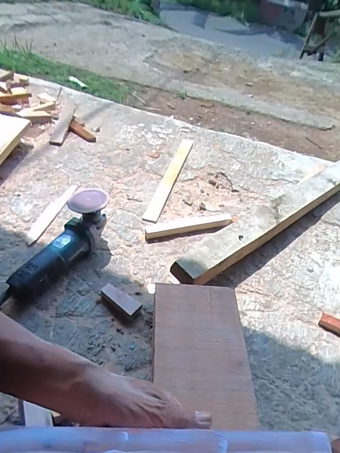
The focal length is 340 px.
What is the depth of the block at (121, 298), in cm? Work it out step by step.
Opposite edges: (102, 288), (137, 312)
Actual size ~ 8.5 cm
Apparent size = sqrt((137 - 102)**2 + (312 - 288)**2) = 42 px
Depth = focal length * actual size / apparent size = 340 * 8.5 / 42 = 68.8 cm
